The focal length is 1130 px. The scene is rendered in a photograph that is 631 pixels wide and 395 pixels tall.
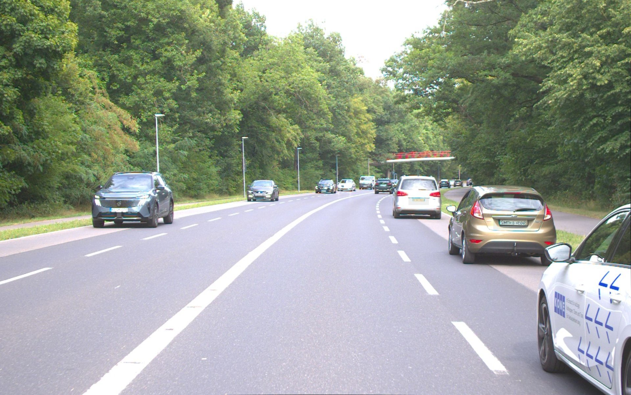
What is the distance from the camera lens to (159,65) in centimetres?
7206

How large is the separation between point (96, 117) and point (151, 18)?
12924 millimetres

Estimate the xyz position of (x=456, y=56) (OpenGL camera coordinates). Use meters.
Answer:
(8.72, 8.23, -68.34)

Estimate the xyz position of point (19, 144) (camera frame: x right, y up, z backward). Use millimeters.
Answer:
(-12061, 1989, -46277)

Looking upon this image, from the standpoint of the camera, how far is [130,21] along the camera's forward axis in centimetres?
7186

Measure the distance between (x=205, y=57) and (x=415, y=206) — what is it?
31.8 metres

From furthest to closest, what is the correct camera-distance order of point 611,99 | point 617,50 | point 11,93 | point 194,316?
point 611,99 > point 617,50 > point 11,93 > point 194,316

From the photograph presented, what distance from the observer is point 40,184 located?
48.7 metres

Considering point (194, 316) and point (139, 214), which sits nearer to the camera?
point (194, 316)

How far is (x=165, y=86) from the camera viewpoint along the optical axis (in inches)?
2805

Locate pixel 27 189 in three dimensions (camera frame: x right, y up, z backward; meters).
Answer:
(-11.62, 0.15, -45.75)

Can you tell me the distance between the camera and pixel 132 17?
71.8 meters

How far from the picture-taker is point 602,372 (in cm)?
729

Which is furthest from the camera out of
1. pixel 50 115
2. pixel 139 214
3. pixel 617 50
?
pixel 50 115

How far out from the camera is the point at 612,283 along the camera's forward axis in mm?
7281

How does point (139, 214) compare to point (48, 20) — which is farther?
point (48, 20)

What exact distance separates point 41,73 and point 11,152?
436cm

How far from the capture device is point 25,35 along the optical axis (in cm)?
3937

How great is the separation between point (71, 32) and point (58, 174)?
37.5 feet

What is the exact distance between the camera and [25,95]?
1536 inches

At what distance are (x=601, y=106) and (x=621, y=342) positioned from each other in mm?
37579

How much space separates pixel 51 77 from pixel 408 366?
1326 inches

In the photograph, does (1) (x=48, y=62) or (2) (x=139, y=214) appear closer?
(2) (x=139, y=214)
